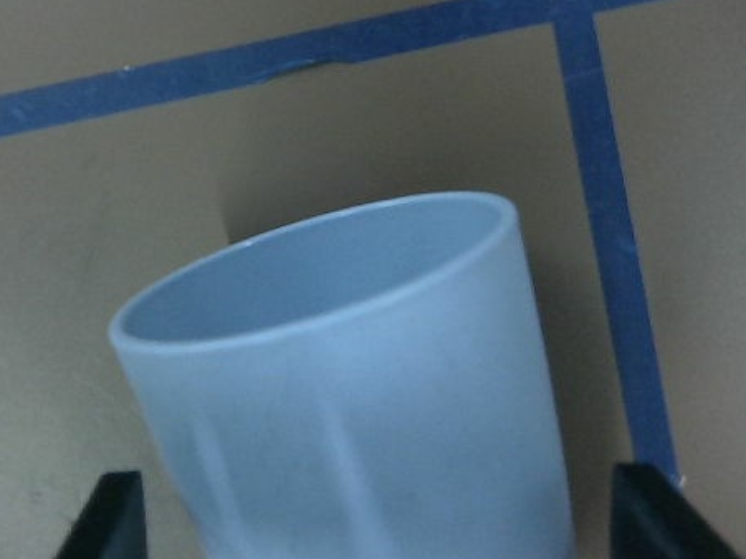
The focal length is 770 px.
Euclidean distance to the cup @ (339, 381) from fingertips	5.5 centimetres
